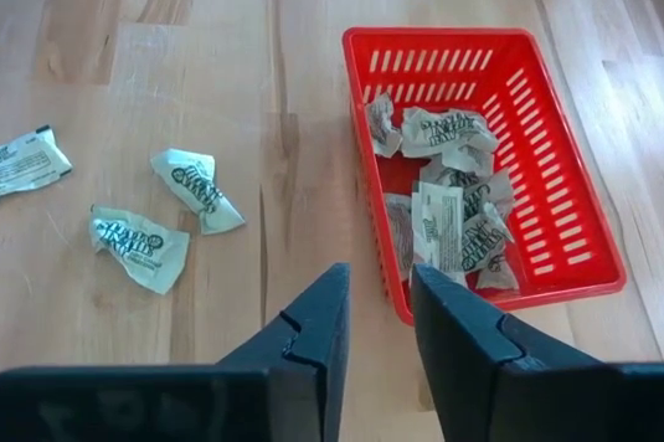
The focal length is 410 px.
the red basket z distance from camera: 24.1 cm
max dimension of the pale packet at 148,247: 4.7 cm
